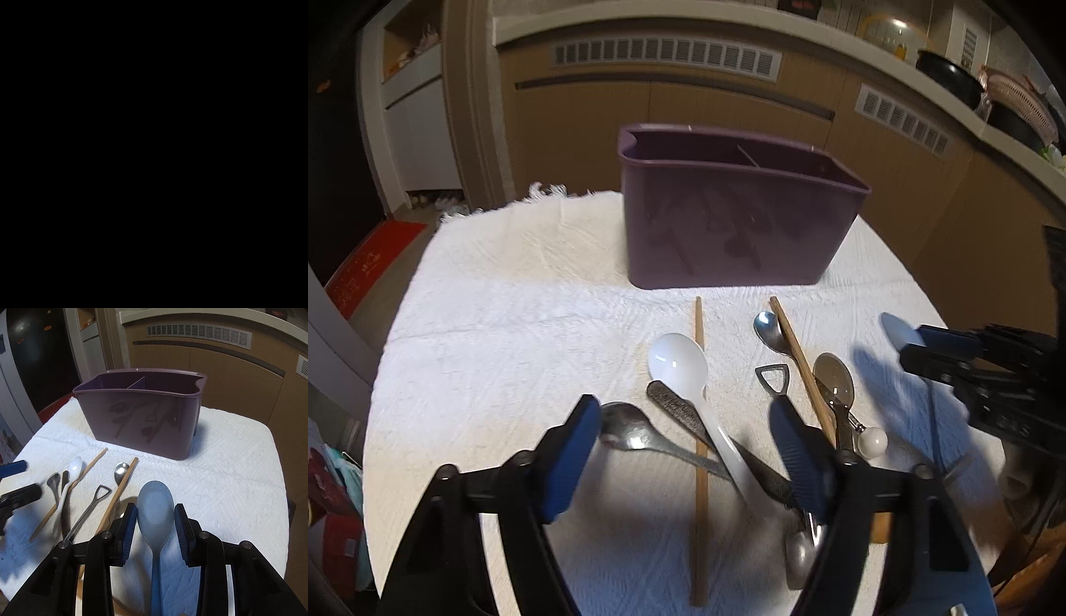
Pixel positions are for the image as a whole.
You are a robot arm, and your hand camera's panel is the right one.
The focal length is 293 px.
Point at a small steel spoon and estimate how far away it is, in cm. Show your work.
Location: (767, 329)
Edges: (761, 311), (778, 353)
Span in pixels = √((778 − 761)² + (353 − 311)²) = 45 px
True span ≈ 3.4 cm
Depth = focal length × true span / span in pixels = 293 × 3.4 / 45 = 22.1 cm
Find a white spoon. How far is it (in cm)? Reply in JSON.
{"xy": [683, 366], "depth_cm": 18.7}
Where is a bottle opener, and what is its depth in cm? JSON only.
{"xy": [775, 380], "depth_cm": 18.9}
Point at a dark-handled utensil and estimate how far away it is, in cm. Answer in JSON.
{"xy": [683, 410], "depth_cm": 16.6}
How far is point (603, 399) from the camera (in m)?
0.167
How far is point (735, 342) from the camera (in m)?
0.205
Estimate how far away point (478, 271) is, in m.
0.217
